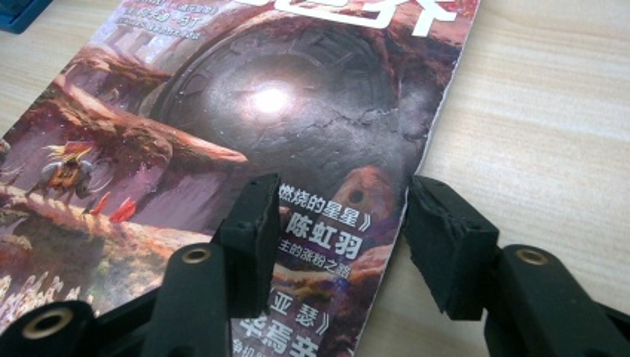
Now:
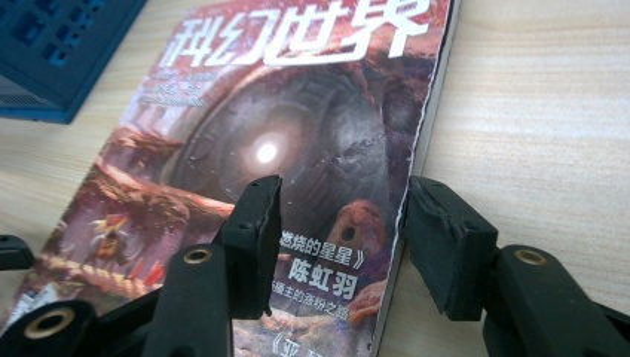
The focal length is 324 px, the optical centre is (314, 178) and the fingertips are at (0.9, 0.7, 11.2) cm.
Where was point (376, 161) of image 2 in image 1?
[390, 131]
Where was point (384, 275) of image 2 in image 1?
[390, 240]
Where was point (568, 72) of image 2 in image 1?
[574, 72]
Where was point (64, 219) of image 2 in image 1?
[7, 138]
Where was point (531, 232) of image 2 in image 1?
[526, 212]
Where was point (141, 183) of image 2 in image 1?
[115, 112]
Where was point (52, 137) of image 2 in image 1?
out of view
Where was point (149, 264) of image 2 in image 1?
[118, 199]
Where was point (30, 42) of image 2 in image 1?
out of view
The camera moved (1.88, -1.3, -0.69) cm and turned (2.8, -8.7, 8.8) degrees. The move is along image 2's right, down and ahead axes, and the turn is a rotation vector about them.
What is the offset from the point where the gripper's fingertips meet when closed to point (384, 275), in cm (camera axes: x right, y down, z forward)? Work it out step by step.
Match in image 1: (390, 240)
Lens distortion: small
With the camera's turn undone = (390, 240) rotated by (-2.8, 8.7, -8.8) degrees = (456, 243)
Disparity in x = 456 - 384 = 72 px
Pixels from centre = 456 - 314 = 142 px
Depth = (focal length * move right - pixels from centre * move ahead) / disparity = (324 * 1.88 - 142 * (-0.69)) / 72 = (609.12 - (-97.98)) / 72 = 707.1 / 72 = 9.8 cm
Right of the camera = (x - centre x) * depth / focal length = (384 - 314) * 9.8 / 324 = 2.1 cm
Down from the camera = (y - centre y) * depth / focal length = (275 - 178) * 9.8 / 324 = 2.9 cm
Offset = (right, down, depth) - fingertips = (2.1, 2.9, 9.8) - (0.9, 0.7, 11.2) = (1.2, 2.2, -1.4) cm
Would closing now pinch that exact spot? maybe
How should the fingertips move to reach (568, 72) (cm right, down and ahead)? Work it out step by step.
Match in image 1: (574, 72)
Lens distortion: small
With the camera's turn undone = (574, 72) rotated by (-2.8, 8.7, -8.8) degrees = (638, 28)
Disparity in x = 638 - 568 = 70 px
Pixels from centre = 638 - 314 = 324 px
Depth = (focal length * move right - pixels from centre * move ahead) / disparity = (324 * 1.88 - 324 * (-0.69)) / 70 = (609.12 - (-223.56)) / 70 = 832.68 / 70 = 11.9 cm
Right of the camera = (x - centre x) * depth / focal length = (568 - 314) * 11.9 / 324 = 9.3 cm
Down from the camera = (y - centre y) * depth / focal length = (72 - 178) * 11.9 / 324 = -3.9 cm
Offset = (right, down, depth) - fingertips = (9.3, -3.9, 11.9) - (0.9, 0.7, 11.2) = (8.4, -4.6, 0.7) cm
Would closing now pinch that exact spot? no
